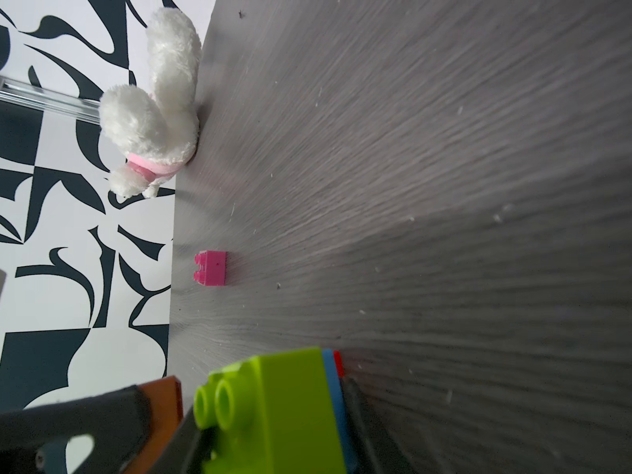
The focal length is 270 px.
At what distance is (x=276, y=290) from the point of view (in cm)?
16.3

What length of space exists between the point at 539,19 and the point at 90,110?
83.3 centimetres

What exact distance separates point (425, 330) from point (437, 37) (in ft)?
0.280

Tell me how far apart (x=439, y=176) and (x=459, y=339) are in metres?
0.044

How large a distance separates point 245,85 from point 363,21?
0.163 metres

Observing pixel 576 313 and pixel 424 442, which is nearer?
pixel 576 313

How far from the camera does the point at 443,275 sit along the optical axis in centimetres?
8.1

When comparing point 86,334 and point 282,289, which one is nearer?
point 282,289

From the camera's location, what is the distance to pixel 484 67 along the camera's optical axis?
7.7 centimetres

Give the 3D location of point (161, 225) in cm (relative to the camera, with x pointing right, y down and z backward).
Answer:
(-40.0, -2.7, -64.9)

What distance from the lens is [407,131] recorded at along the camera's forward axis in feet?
0.311

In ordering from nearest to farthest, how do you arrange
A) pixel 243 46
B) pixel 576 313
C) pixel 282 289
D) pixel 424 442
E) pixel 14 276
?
pixel 576 313, pixel 424 442, pixel 282 289, pixel 243 46, pixel 14 276

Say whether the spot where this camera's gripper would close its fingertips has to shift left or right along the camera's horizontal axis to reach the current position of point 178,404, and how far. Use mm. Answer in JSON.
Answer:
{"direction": "left", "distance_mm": 49}

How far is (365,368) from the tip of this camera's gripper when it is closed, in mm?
29

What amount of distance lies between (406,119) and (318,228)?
0.059 m

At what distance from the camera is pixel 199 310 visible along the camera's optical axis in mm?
335

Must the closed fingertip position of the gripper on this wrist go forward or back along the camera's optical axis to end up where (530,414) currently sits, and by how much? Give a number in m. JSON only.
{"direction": "back", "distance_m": 0.031}

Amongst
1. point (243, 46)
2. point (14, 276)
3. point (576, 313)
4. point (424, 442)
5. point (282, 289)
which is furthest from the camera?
point (14, 276)

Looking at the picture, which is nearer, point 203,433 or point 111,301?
point 203,433

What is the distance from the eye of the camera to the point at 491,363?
7.0 centimetres

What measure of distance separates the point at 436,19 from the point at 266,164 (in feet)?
0.419

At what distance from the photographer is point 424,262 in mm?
86

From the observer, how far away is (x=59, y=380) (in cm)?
48.4

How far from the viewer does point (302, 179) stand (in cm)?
14.8

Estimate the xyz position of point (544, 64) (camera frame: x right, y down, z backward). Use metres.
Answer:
(0.052, -0.037, -0.066)

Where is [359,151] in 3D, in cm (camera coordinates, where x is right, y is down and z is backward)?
(1.7, -3.3, -11.3)

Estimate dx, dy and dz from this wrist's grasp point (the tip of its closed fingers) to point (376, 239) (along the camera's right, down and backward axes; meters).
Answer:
(0.031, -0.050, -0.007)
